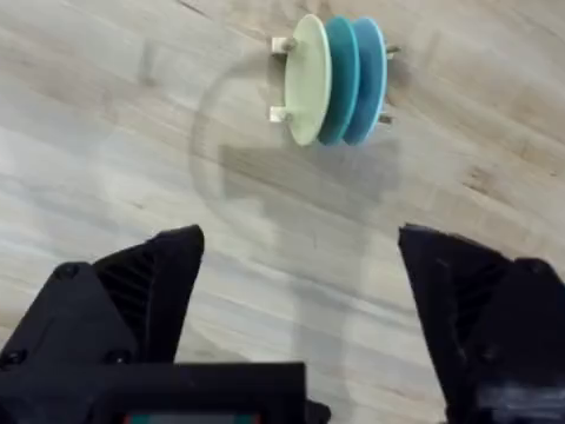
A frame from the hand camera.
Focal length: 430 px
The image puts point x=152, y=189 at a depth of 470 millimeters.
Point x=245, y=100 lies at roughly 453 millimeters from the camera.
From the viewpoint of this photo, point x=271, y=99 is 455 millimeters away.
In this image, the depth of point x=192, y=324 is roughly 521 millimeters.
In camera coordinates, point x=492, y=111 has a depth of 482 millimeters.
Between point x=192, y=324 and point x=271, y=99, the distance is 279 millimeters.
